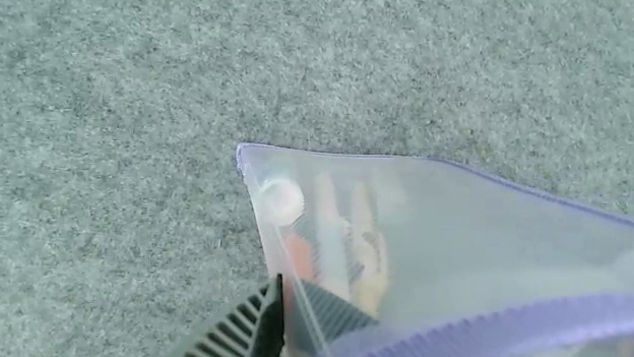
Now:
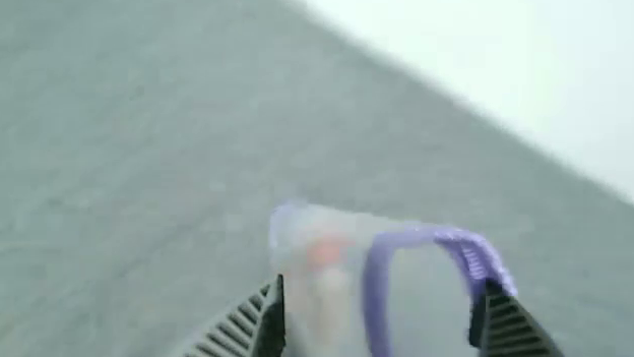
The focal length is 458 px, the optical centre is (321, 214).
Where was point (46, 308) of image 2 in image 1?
[136, 171]
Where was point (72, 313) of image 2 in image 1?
[162, 180]
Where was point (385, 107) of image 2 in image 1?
out of view
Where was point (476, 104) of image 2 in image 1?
out of view
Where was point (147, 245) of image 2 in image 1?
[244, 115]
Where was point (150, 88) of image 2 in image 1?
out of view
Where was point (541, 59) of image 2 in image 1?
out of view
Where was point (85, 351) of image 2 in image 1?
[174, 222]
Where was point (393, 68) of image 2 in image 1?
out of view
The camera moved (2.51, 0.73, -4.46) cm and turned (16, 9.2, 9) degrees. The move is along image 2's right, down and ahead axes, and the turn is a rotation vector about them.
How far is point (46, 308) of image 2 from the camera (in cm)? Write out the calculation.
Match in image 1: (136, 171)
Lens distortion: small
Corrected for the turn = (136, 171) rotated by (-16, -9.2, -9) degrees = (44, 341)
Parallax in y = 341 − 308 = 33 px
Pixels from centre = 341 − 214 = 127 px
Depth = (focal length × move down − pixels from centre × move ahead) / parallax = (458 × 0.73 − 127 × (-4.46)) / 33 = (334.34 − (-566.42)) / 33 = 900.76 / 33 = 27.3 cm
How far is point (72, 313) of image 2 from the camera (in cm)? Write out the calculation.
Match in image 1: (162, 180)
Lens distortion: small
Corrected for the turn = (162, 180) rotated by (-16, -9.2, -9) degrees = (75, 346)
Parallax in y = 346 − 313 = 33 px
Pixels from centre = 346 − 214 = 132 px
Depth = (focal length × move down − pixels from centre × move ahead) / parallax = (458 × 0.73 − 132 × (-4.46)) / 33 = (334.34 − (-588.72)) / 33 = 923.06 / 33 = 28.0 cm
